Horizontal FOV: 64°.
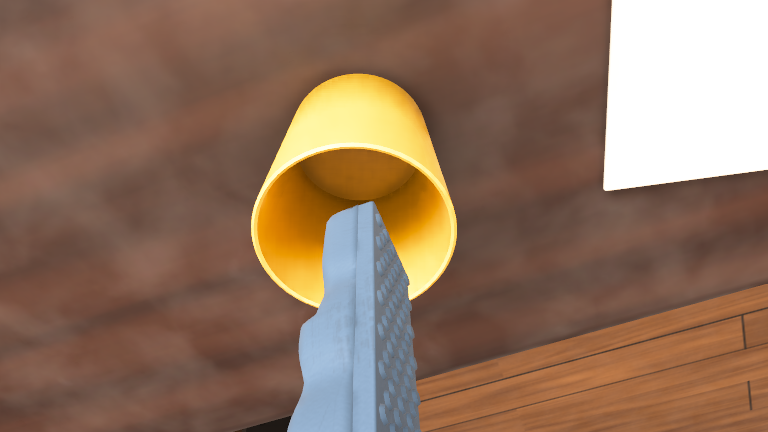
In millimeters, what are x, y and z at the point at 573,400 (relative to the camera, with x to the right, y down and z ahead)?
(456, 444, 1485)

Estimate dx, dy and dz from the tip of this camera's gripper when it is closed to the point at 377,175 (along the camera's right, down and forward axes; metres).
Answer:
(-0.005, -0.023, 0.142)

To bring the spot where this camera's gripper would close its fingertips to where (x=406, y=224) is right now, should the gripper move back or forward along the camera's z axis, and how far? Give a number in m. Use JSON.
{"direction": "forward", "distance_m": 0.121}

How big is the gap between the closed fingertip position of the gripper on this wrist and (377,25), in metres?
0.142

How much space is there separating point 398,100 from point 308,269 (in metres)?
0.075

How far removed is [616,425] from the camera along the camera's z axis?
5.039 feet

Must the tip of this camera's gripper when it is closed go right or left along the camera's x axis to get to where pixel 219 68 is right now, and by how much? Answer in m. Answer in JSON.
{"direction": "left", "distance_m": 0.072}

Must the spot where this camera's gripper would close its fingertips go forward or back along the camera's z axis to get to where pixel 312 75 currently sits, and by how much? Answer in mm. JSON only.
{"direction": "forward", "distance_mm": 126}

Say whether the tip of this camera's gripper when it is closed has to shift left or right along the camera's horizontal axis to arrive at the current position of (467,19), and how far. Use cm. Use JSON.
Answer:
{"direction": "right", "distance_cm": 3.2}

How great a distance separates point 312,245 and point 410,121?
64mm

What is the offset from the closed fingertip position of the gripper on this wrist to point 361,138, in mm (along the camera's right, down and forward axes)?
(-9, -29, 59)

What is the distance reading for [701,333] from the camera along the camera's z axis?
1375mm

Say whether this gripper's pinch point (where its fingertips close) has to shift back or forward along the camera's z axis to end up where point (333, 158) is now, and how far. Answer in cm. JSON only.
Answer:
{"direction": "forward", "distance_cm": 13.7}

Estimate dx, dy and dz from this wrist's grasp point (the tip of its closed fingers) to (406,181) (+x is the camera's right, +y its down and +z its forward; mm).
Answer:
(8, -20, 144)

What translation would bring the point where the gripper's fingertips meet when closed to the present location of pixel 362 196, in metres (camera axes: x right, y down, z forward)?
(-0.012, -0.014, 0.148)

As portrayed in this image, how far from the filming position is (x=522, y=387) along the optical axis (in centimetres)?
145.9

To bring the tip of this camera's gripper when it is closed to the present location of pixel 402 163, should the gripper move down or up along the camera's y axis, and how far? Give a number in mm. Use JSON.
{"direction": "up", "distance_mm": 28}

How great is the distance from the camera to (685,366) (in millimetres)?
1429

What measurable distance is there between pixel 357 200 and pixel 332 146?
94mm

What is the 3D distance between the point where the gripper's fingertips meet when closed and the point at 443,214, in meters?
0.090
